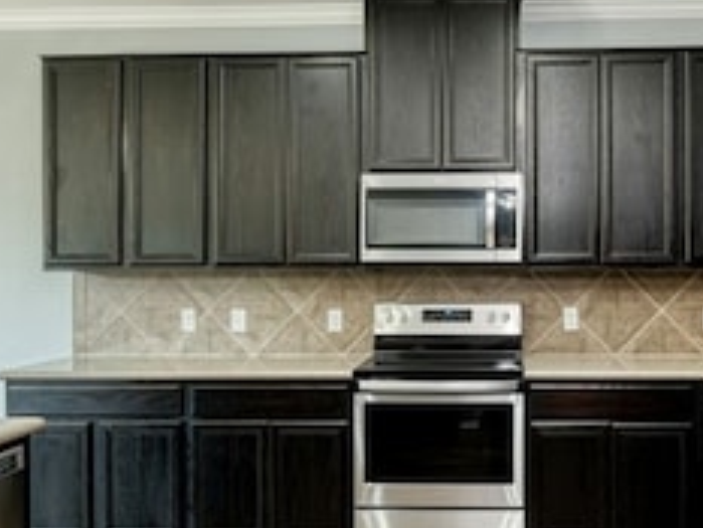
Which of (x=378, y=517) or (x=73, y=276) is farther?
(x=73, y=276)

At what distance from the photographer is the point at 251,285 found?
4.65 meters

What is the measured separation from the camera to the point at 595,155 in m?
3.99

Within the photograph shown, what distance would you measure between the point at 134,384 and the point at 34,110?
1.65 m

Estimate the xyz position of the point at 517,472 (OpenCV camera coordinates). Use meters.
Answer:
(0.72, 0.89, 3.78)

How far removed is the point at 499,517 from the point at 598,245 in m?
1.28

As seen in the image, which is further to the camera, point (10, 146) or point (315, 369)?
point (10, 146)

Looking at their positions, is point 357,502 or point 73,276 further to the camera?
point 73,276

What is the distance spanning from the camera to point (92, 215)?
4.45 meters

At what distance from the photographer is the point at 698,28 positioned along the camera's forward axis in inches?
166

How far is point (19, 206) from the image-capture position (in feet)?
16.0

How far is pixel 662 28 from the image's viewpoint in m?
4.26

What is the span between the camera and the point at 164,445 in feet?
13.4

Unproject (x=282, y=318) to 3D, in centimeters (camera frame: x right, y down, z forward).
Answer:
(-32, 27, 462)

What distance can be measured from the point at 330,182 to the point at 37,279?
1.67m

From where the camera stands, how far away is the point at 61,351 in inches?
190

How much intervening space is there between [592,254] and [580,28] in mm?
1163

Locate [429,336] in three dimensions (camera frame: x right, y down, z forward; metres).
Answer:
(0.40, 0.35, 4.33)

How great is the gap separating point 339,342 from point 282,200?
79 centimetres

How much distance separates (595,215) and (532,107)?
22.6 inches

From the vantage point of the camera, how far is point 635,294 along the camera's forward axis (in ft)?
14.1
